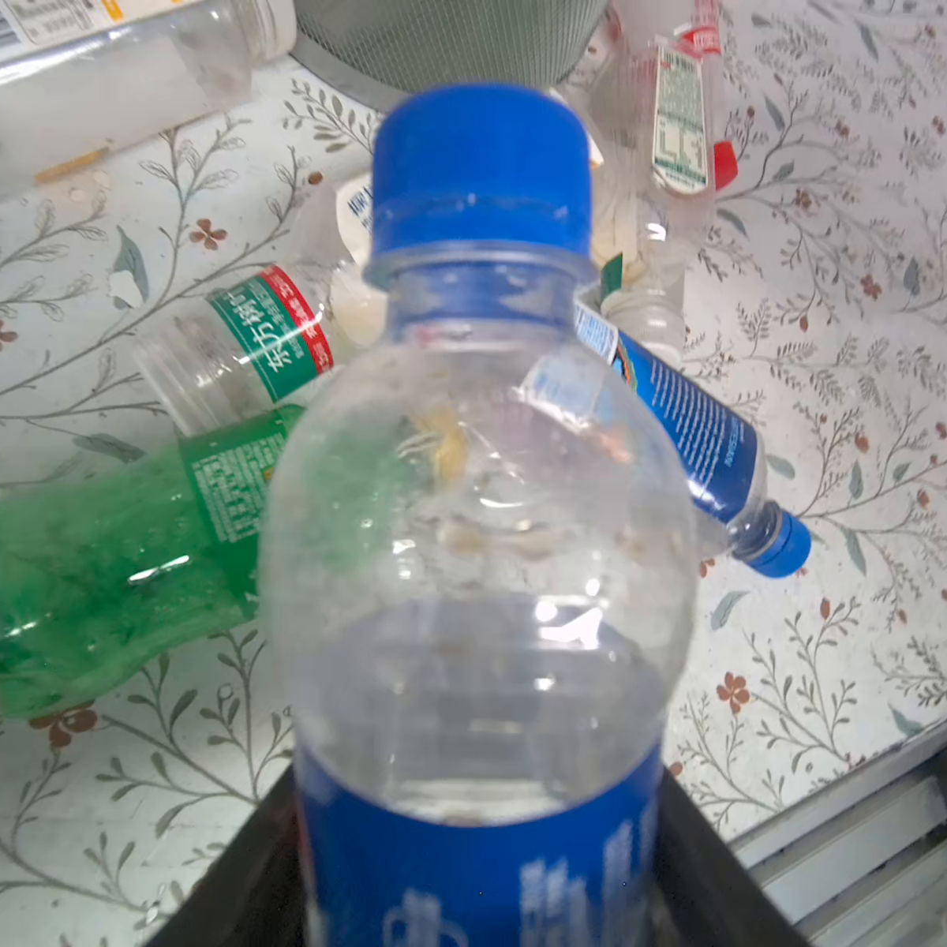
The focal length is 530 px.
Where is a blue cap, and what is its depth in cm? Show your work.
Position in the image: (479, 159)
Edges: (372, 171), (588, 170)
Size in the image = sqrt((588 - 372)^2 + (171 - 170)^2) = 216 px
True size: about 3.2 cm
Depth = focal length * true size / size in the image = 530 * 3.2 / 216 = 7.9 cm
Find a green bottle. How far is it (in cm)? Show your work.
Position in the image: (100, 570)
Edges: (102, 477), (158, 652)
Size in the image = sqrt((158 - 102)^2 + (652 - 477)^2) = 184 px
True size: about 5.2 cm
Depth = focal length * true size / size in the image = 530 * 5.2 / 184 = 15.0 cm
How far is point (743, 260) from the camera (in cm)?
34.0
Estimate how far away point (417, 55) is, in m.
0.25
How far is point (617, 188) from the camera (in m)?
0.26
